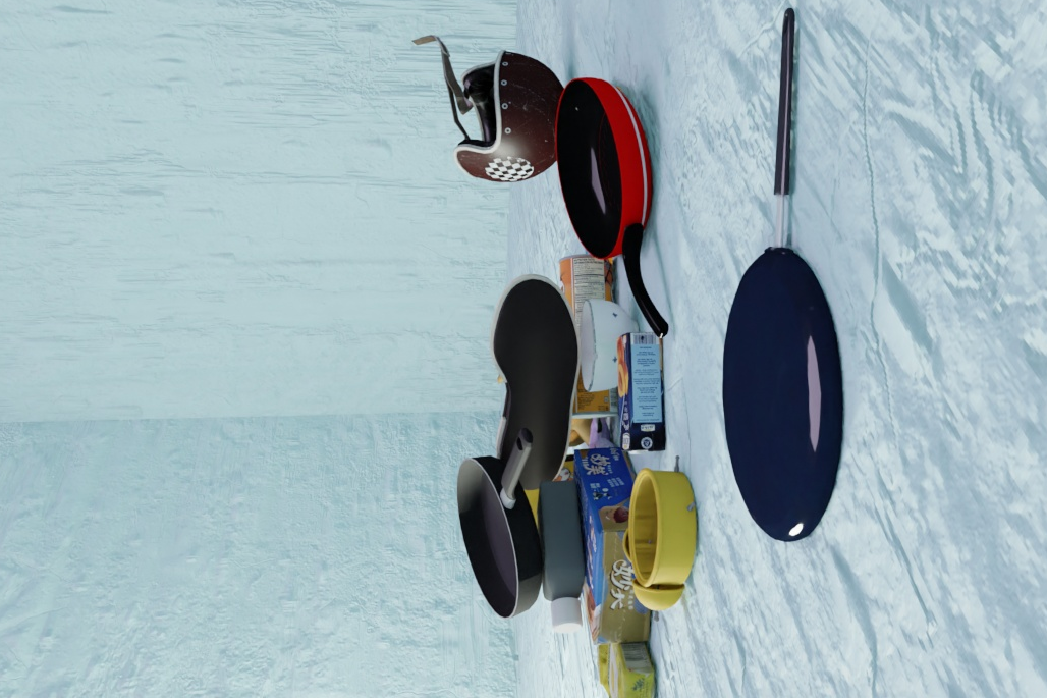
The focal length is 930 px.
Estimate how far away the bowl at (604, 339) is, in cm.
113.7
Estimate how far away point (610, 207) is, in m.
1.018
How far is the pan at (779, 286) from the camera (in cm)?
63.4
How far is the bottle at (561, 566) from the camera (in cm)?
113.9
